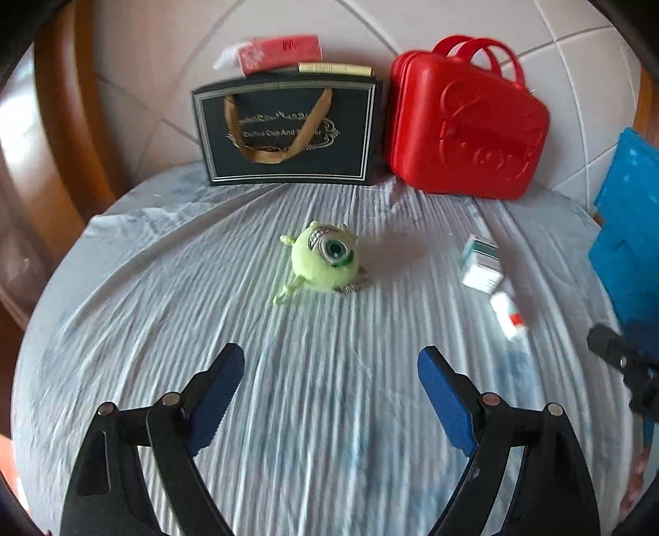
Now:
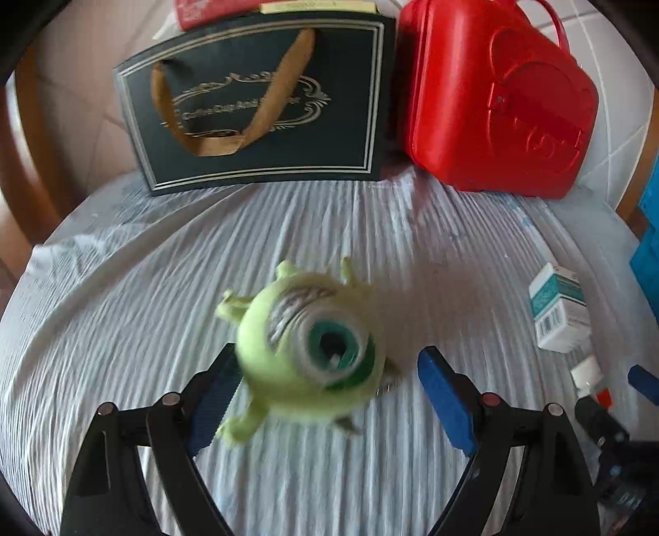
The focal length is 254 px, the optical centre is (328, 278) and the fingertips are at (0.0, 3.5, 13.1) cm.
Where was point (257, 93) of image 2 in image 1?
[295, 126]
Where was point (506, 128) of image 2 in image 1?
[456, 150]
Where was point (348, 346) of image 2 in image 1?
[341, 250]
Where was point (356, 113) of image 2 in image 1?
[356, 141]
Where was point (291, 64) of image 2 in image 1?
[318, 111]
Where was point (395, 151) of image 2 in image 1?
[384, 166]
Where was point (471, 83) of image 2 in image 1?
[428, 123]
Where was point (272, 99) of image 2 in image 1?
[305, 132]
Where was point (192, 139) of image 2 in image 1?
[249, 150]
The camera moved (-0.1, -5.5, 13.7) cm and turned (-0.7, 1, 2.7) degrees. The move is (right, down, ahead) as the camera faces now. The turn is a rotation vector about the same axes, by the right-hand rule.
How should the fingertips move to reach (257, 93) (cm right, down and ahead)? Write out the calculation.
Same point in image 1: (295, 126)
Lens distortion: too large to triangulate
Depth by eye ≈ 17.2 cm
Right of the camera ≈ -6.2 cm
Down from the camera ≈ -16.2 cm
From the fingertips = (right, down, depth) − fingertips = (-6.2, -16.2, 17.2) − (0.0, 3.5, 13.1) = (-6.2, -19.7, 4.1) cm
Between the fingers? no
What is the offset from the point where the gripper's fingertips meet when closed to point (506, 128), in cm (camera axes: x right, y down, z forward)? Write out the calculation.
Same point in image 1: (456, 150)
Lens distortion: too large to triangulate
Depth by eye ≈ 16.9 cm
Right of the camera ≈ 17.5 cm
Down from the camera ≈ -14.7 cm
From the fingertips = (right, down, depth) − fingertips = (17.5, -14.7, 16.9) − (0.0, 3.5, 13.1) = (17.5, -18.2, 3.8) cm
Between the fingers? no
